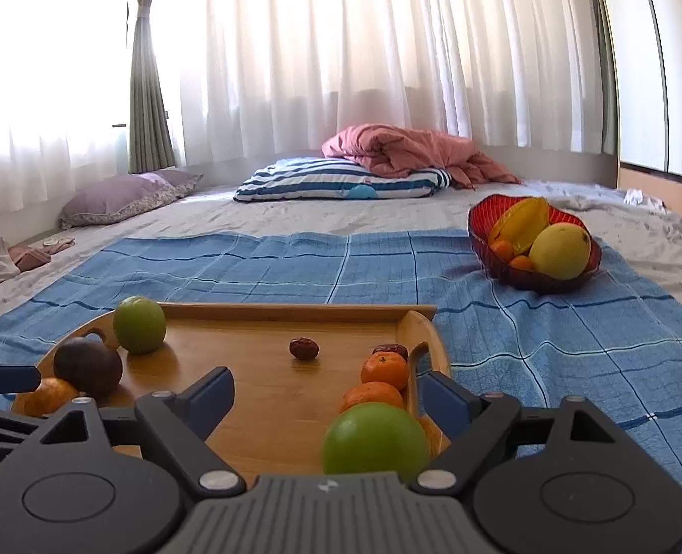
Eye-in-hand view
The depth at the spot at pixel column 246, row 98 is 1.61 m.
From where the picture was taken, the spot at pixel column 179, row 84 is about 1.58 m away.
Seen from the camera, the spot at pixel column 451, row 30 lies at a depth of 1.36 m.
Relative to the camera, the spot at pixel column 425, row 118 sits at a depth of 1.57 m.
The spot at pixel column 273, row 184 sits 1.22 m from the camera.
The distance separating the spot at pixel column 425, row 118 and the spot at pixel column 496, row 316 is roughly 1.43 m.
The actual distance between the spot at pixel column 451, row 30 and the spot at pixel column 273, row 184 is close to 1.09 m.
The camera is separated from the spot at pixel column 496, row 316 by 0.38 m.
